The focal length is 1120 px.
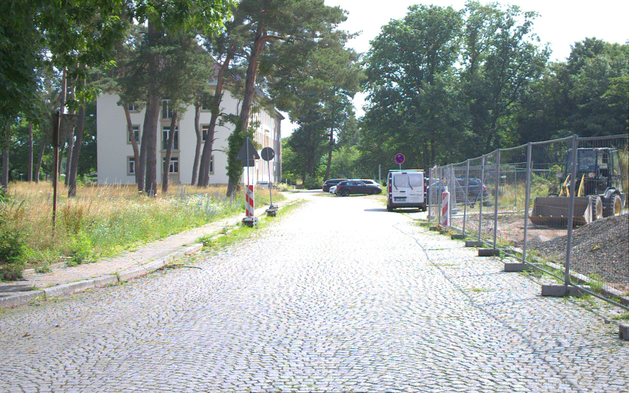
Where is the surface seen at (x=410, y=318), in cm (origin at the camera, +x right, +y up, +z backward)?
(104, -133, -1194)

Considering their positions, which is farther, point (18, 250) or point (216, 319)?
point (18, 250)

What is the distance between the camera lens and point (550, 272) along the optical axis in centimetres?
1693

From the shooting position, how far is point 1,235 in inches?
695

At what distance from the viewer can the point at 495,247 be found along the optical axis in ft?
78.0

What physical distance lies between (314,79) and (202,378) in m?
57.5

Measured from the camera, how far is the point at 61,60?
19405mm

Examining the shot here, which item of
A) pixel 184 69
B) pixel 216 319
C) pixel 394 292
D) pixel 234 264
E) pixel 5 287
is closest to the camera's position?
pixel 216 319

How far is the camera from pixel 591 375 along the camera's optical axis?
8579 mm

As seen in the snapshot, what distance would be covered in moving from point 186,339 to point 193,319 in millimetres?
1321

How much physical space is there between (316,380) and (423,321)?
11.3 feet

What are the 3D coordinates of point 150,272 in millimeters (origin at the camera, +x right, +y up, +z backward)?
(-2734, -1344, -18909)

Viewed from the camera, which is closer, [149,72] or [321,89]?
[149,72]

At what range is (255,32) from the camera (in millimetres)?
79528

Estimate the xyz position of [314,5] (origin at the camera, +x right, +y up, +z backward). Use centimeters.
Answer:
(12, 1092, -6611)

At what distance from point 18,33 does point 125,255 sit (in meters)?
5.73

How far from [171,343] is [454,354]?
2.61 metres

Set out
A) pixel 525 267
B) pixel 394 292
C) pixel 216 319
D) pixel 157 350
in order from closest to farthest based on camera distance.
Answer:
pixel 157 350, pixel 216 319, pixel 394 292, pixel 525 267

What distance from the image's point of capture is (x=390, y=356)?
30.7 ft

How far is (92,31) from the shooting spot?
19.6m

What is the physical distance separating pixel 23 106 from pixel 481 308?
7.87 m

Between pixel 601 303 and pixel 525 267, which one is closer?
pixel 601 303

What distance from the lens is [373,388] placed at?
7981mm
